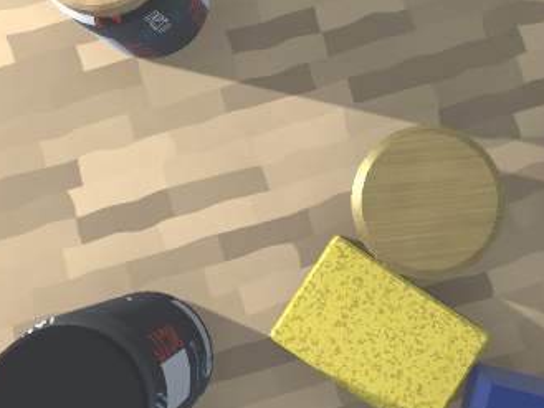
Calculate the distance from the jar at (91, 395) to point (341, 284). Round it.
14 cm

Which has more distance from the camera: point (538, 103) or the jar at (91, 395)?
point (538, 103)

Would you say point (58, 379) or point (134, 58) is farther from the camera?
point (134, 58)

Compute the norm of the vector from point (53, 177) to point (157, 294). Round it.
9 cm

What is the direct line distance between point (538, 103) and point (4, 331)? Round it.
33 cm

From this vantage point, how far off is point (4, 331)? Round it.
47 cm

